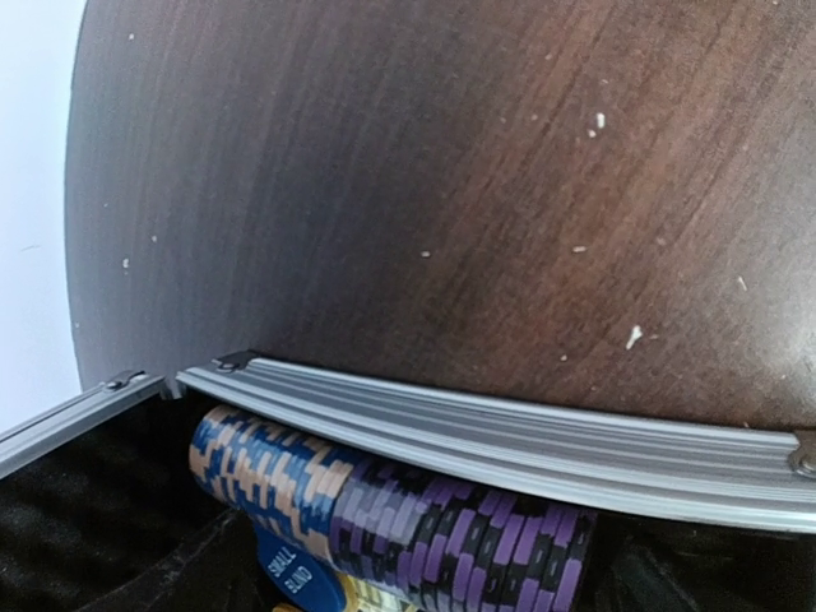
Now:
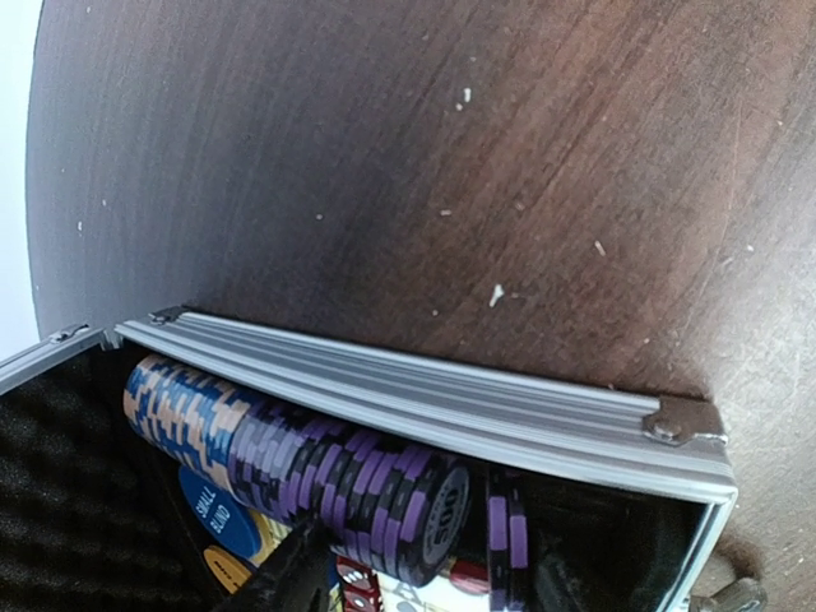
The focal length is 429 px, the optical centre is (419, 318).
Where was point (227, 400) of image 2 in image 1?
[323, 461]
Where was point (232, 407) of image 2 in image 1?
[330, 468]
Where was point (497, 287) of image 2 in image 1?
[636, 328]
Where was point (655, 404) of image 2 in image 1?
[793, 440]
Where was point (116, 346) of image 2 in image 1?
[178, 395]
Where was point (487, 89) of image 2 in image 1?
[622, 115]
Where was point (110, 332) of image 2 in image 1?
[170, 380]
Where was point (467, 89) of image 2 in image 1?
[600, 115]
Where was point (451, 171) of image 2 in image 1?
[586, 204]
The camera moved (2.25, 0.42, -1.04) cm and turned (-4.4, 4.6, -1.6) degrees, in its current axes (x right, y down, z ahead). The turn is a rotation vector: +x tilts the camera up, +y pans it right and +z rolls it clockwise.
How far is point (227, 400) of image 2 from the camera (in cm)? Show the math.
Match in image 1: (323, 461)
Lens distortion: too large to triangulate
Depth ≈ 11.9 cm
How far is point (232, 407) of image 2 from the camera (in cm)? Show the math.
Match in image 1: (330, 468)
Lens distortion: too large to triangulate
Depth ≈ 11.6 cm
